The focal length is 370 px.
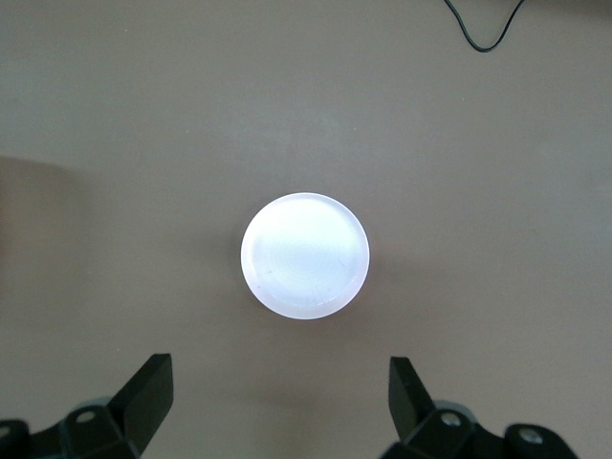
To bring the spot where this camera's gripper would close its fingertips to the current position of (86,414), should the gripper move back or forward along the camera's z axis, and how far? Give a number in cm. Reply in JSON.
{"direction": "back", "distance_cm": 5.6}

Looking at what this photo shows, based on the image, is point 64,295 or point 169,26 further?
point 64,295

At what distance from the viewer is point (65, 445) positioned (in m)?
0.096

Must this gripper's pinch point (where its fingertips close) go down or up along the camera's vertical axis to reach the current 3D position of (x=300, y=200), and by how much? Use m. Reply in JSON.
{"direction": "up", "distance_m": 0.104}

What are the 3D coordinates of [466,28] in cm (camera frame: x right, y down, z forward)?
(22.2, -28.6, 51.6)

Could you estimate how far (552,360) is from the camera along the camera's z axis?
0.567 m

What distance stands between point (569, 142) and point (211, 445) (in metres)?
0.712

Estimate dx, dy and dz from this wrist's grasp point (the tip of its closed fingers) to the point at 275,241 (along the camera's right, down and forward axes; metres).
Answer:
(-0.037, -0.045, 0.380)

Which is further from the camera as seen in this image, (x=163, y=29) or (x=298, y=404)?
(x=298, y=404)

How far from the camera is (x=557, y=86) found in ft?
1.716

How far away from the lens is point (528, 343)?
1.853 feet

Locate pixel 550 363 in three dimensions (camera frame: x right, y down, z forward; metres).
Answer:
(0.375, 0.206, 0.568)

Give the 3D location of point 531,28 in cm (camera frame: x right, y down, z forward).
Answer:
(31.3, -28.5, 51.5)

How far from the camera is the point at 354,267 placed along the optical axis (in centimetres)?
54.7

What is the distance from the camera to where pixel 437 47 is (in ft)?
1.701

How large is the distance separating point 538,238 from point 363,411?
0.375 meters

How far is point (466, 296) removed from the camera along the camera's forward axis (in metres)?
0.557

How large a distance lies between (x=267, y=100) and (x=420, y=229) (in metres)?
0.291

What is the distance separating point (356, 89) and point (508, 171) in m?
0.252

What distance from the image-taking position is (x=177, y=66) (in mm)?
523

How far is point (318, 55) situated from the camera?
52.1 centimetres

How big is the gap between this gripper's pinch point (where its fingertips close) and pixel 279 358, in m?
0.429

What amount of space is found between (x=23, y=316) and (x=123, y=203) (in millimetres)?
242

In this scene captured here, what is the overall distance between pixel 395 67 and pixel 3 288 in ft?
2.204
